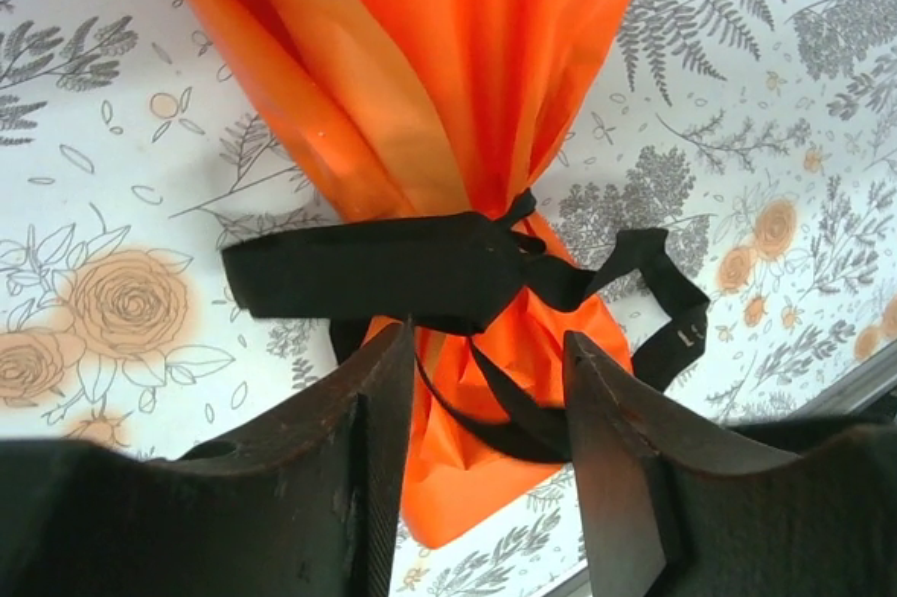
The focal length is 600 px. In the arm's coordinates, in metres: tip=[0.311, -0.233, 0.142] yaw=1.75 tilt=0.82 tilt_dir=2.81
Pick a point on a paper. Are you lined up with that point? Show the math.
Paper: pixel (456, 35)
Going straight down, the gripper lands at: (395, 286)
Offset right in the picture ≈ 0.027 m
Offset up in the picture ≈ 0.089 m
Picture right, in the arm's axes = (cos(yaw), sin(yaw)) = (cos(1.75), sin(1.75)) = (-0.178, 0.984)
Picture up, in the arm's axes = (-sin(yaw), cos(yaw)) = (-0.984, -0.178)
Move = offset right × picture right + offset up × picture up = 0.027 × (-0.178, 0.984) + 0.089 × (-0.984, -0.178) = (-0.092, 0.011) m
Target = tip + move = (0.311, -0.233) + (-0.092, 0.011) = (0.219, -0.222) m
Distance to move = √((-0.092)² + 0.011²) = 0.093 m
Lined up (within 0.02 m)? 0.093 ≥ 0.02, so no
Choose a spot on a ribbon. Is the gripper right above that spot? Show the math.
Ribbon: pixel (379, 270)
Going straight down, the gripper lands at: (395, 286)
Offset right in the picture ≈ -0.004 m
Offset up in the picture ≈ 0.006 m
Picture right, in the arm's axes = (cos(yaw), sin(yaw)) = (cos(1.75), sin(1.75)) = (-0.178, 0.984)
Picture up, in the arm's axes = (-sin(yaw), cos(yaw)) = (-0.984, -0.178)
Move = offset right × picture right + offset up × picture up = -0.004 × (-0.178, 0.984) + 0.006 × (-0.984, -0.178) = (-0.005, -0.005) m
Target = tip + move = (0.311, -0.233) + (-0.005, -0.005) = (0.306, -0.238) m
Distance to move = √((-0.005)² + (-0.005)²) = 0.007 m
Lined up (within 0.02 m)? 0.007 < 0.02, so yes
